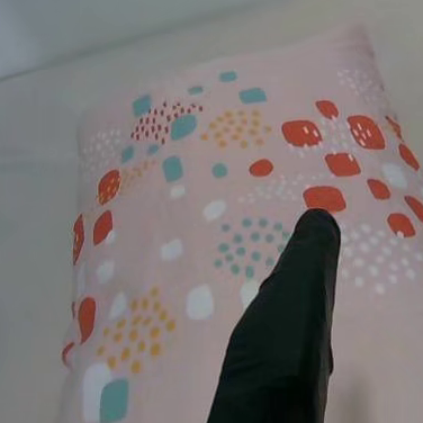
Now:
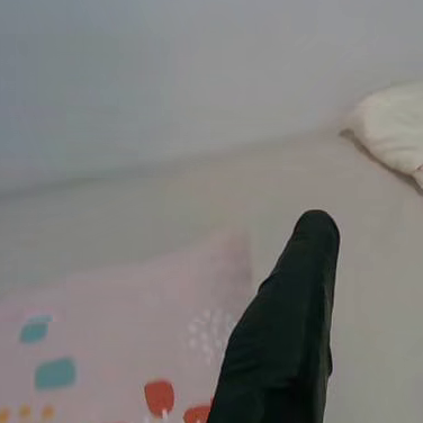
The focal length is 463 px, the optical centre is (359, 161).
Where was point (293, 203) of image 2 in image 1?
[398, 14]
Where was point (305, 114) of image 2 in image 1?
out of view
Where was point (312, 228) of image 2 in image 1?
on the gripper
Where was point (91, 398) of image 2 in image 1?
[277, 108]
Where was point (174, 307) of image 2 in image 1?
[320, 62]
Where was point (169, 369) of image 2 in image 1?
[326, 95]
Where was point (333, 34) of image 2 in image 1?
out of view
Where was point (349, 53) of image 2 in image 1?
out of view
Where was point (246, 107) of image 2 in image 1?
out of view
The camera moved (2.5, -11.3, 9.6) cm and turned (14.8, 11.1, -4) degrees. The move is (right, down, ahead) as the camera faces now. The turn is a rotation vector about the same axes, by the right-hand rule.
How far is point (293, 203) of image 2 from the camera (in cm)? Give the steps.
In image 1: (398, 14)
Lens distortion: small
Without the rotation = (398, 14) rotated by (-14.8, -11.1, 4) degrees = (314, 138)
Parallax in y = 138 - 203 = -65 px
Pixels from centre = 138 - 161 = -23 px
Depth = (focal length * move down - pixels from centre * move ahead) / parallax = (463 * (-11.3) - (-23) * 9.6) / (-65) = (-5231.9 - (-220.8)) / (-65) = -5011.1 / (-65) = 77.1 cm
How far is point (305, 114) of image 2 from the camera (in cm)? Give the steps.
In image 1: out of view, so can't triangulate
Depth ≈ 91.6 cm
